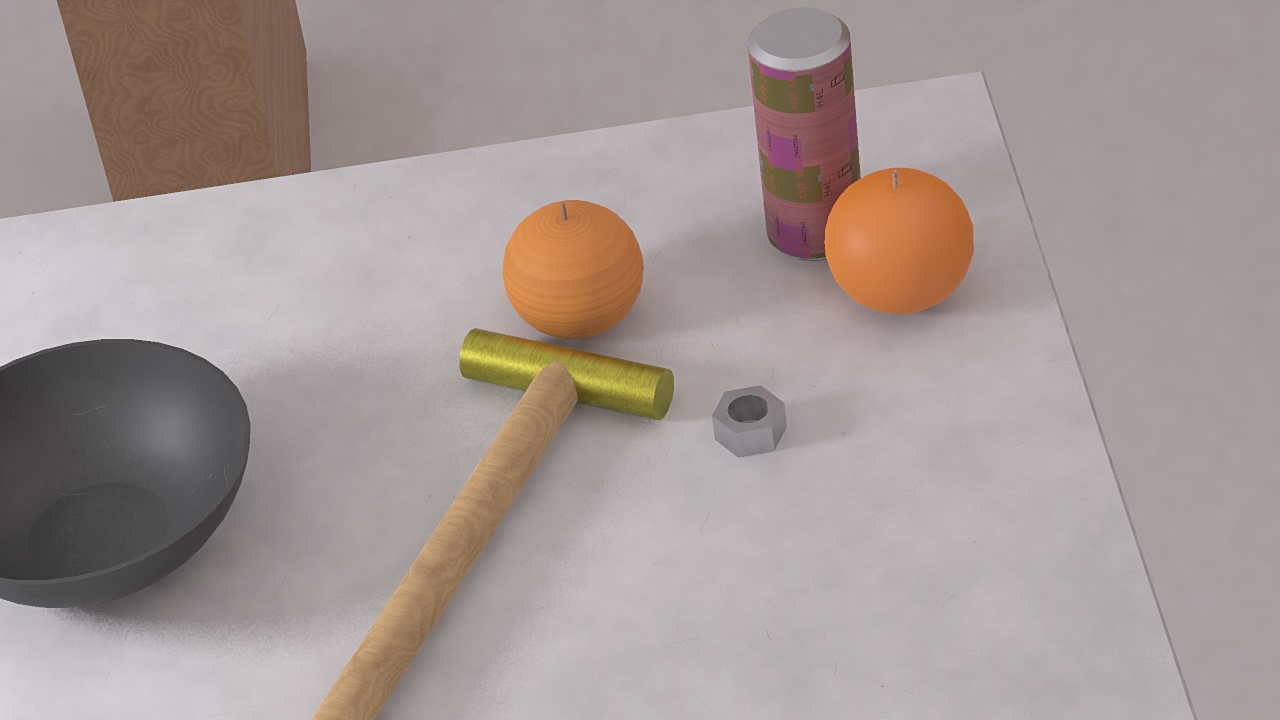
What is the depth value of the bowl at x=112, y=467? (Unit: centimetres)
156 centimeters
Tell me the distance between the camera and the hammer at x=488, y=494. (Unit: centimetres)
149 centimeters
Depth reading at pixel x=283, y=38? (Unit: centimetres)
314 centimeters
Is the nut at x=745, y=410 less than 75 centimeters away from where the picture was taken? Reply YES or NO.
NO
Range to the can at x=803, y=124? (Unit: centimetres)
157 centimeters
